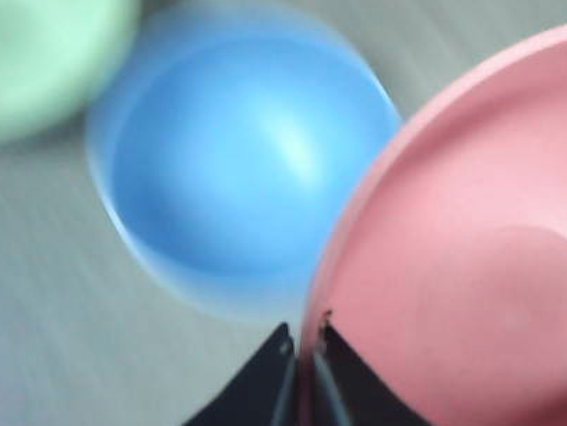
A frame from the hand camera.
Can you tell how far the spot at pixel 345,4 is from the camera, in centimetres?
40.2 centimetres

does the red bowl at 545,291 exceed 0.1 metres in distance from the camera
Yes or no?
yes

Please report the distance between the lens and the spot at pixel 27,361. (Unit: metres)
0.330 metres

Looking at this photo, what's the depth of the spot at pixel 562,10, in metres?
0.434 metres

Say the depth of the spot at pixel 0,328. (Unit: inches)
13.0 inches

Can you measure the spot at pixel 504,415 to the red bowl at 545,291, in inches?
1.4 inches

